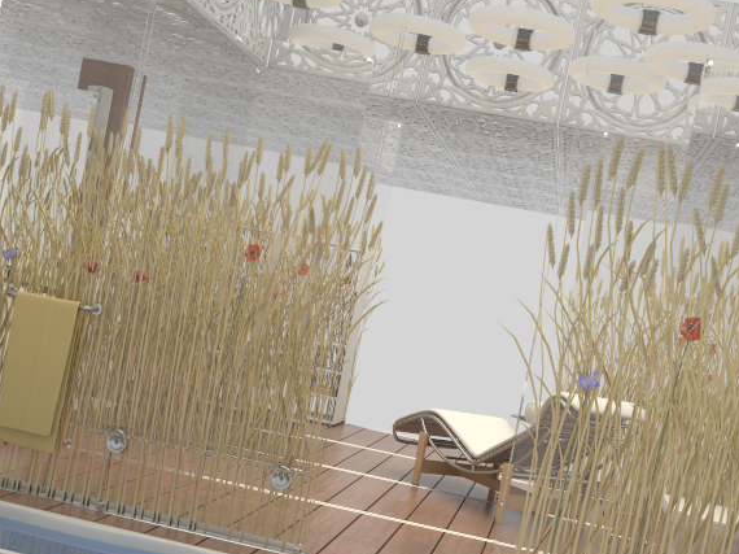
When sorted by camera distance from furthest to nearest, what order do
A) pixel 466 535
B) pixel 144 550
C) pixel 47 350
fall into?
1. pixel 466 535
2. pixel 47 350
3. pixel 144 550

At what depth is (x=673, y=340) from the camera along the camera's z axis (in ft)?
10.8

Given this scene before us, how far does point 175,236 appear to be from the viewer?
16.0 feet

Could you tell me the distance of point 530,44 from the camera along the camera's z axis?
7.93 metres

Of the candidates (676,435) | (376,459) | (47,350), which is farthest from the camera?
(376,459)

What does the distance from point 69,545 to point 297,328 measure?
124 centimetres

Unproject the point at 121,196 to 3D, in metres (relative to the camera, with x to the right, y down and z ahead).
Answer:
(-1.05, -0.34, 4.93)

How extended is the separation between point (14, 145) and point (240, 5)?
1.15 meters

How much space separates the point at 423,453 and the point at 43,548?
3.27 metres

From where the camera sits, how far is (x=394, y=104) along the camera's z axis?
10075 mm

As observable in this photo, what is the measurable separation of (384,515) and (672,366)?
9.85 feet

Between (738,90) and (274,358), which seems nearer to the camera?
(738,90)

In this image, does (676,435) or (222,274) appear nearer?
(676,435)

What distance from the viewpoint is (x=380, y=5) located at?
4778 millimetres

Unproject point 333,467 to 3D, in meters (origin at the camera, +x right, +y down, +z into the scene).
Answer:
(-0.23, 1.22, 7.31)

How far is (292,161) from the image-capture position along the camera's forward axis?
4.81 meters

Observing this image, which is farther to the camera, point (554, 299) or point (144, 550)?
point (144, 550)

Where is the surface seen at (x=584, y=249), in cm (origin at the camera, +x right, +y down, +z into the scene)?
(63, -8, 335)

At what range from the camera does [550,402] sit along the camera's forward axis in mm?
3350

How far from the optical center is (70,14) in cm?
501

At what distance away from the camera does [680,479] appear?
10.8ft

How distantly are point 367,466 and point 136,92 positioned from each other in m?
3.52

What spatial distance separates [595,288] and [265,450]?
1.92 m
